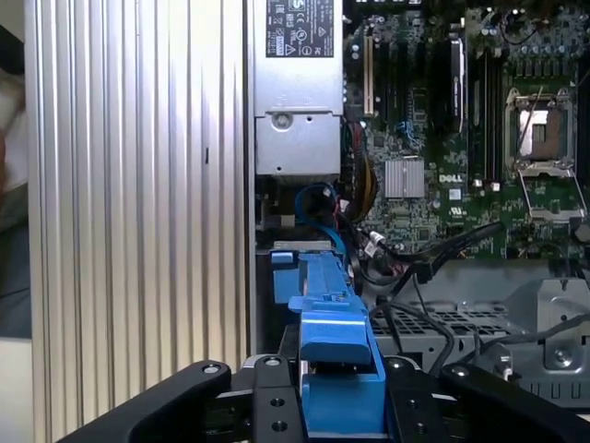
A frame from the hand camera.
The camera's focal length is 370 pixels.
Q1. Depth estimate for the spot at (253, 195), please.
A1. 26.9 cm.

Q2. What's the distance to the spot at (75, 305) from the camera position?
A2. 43.9 cm.

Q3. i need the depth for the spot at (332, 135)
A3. 26.8 cm.

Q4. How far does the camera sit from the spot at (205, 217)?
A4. 43.7 cm.

